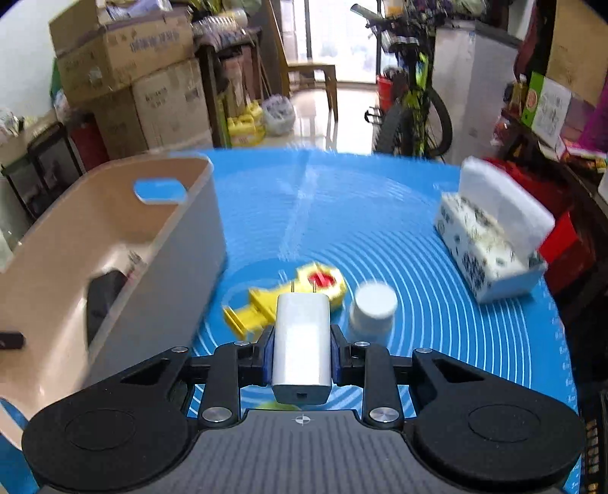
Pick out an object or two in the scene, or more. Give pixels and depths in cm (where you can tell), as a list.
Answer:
- white plug charger (302, 319): 12.1 cm
- small white cylinder (372, 308): 19.9 cm
- mat (342, 209): 37.6 cm
- bicycle (414, 106)
- basket (182, 236): 20.4 cm
- tissue pack (490, 243): 24.7 cm

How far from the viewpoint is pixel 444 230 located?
0.316 metres

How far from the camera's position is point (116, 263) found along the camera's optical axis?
324 mm

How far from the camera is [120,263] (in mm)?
324

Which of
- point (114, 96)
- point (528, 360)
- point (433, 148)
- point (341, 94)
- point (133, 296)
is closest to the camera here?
point (133, 296)

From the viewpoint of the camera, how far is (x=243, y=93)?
1.416 m

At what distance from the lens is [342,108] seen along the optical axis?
2027mm

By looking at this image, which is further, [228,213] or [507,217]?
[228,213]

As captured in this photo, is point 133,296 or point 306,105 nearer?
point 133,296

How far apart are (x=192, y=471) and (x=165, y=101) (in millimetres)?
1076

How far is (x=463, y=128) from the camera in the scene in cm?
109.7

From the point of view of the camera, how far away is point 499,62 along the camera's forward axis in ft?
2.512

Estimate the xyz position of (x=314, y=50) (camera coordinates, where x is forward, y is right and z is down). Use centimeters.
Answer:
(231.6, 11.5, -226.6)

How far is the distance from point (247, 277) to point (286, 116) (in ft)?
5.171

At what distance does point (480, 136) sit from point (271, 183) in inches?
48.47

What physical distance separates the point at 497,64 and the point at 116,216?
1.458 meters

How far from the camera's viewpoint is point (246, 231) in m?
0.355

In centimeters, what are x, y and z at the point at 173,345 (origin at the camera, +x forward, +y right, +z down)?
(21.1, -10.7, 6.4)
